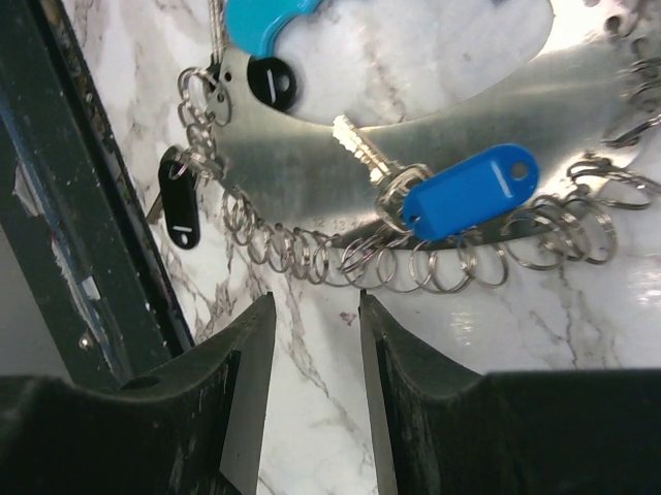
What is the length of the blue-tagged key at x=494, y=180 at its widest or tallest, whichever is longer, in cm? 4.9 cm
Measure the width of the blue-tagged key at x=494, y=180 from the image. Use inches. 0.9 in
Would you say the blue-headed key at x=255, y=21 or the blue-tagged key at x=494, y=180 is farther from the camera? the blue-headed key
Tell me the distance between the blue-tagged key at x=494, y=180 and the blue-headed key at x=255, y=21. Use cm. 11.2 cm
